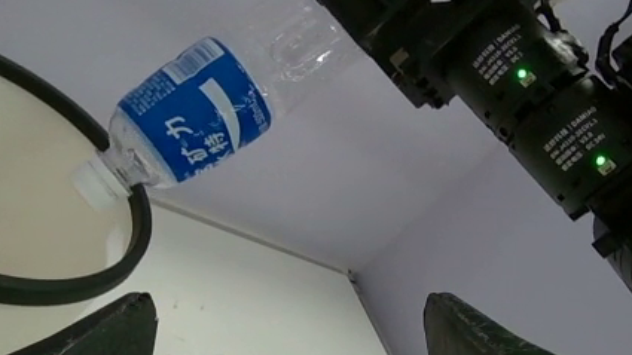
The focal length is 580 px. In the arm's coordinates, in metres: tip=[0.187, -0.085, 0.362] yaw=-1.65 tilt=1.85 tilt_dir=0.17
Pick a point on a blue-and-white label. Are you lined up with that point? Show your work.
Blue-and-white label: pixel (198, 109)
Going straight down, the gripper lands: below the picture
Gap right in the picture ≈ -0.038 m
Gap up in the picture ≈ 0.182 m
Picture right, in the arm's axes = (cos(yaw), sin(yaw)) = (cos(-1.65), sin(-1.65)) = (-0.079, -0.997)
Picture up, in the arm's axes = (-sin(yaw), cos(yaw)) = (0.997, -0.079)
Move = gap right × picture right + gap up × picture up = -0.038 × (-0.079, -0.997) + 0.182 × (0.997, -0.079) = (0.184, 0.024) m
New position = tip + move = (0.187, -0.085) + (0.184, 0.024) = (0.371, -0.061) m
Length of the move = √(0.184² + 0.024²) = 0.186 m
Lined up (within 0.02 m)? 0.186 ≥ 0.02, so no
